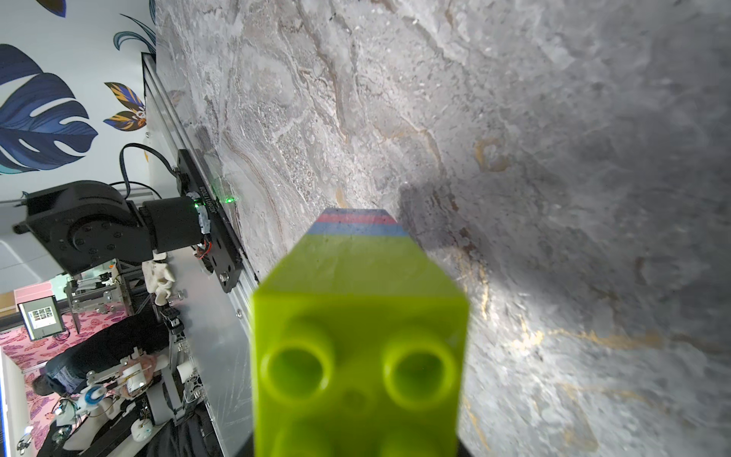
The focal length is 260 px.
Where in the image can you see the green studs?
[358, 368]

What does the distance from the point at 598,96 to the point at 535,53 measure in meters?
0.024

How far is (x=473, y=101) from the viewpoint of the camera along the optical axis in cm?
10.4

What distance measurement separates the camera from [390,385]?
4.9 cm

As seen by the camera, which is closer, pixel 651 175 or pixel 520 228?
pixel 651 175

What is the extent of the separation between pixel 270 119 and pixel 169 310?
2.020 feet

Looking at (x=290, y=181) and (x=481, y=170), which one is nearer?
(x=481, y=170)

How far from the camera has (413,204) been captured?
0.432 feet

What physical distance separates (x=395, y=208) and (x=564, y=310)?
0.081 meters

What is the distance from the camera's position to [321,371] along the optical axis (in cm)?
5.0

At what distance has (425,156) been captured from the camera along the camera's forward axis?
12.2 centimetres

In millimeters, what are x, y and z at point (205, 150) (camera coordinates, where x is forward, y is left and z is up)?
(316, 184, 84)

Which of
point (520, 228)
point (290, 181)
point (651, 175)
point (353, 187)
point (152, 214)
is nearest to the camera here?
point (651, 175)

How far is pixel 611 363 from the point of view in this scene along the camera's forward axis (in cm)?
9.0

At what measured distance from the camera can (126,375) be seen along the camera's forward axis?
2.160 ft

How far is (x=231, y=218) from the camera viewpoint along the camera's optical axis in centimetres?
30.1

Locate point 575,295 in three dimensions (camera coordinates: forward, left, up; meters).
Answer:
(0.093, -0.081, -0.025)
